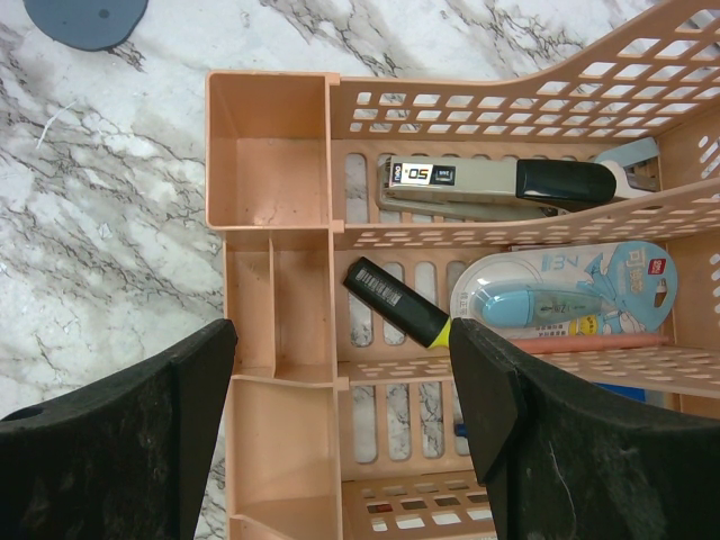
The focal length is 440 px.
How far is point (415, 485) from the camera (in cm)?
29.1
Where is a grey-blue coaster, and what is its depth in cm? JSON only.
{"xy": [88, 25], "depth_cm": 30.6}
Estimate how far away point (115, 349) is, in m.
0.292
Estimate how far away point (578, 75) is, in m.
0.237
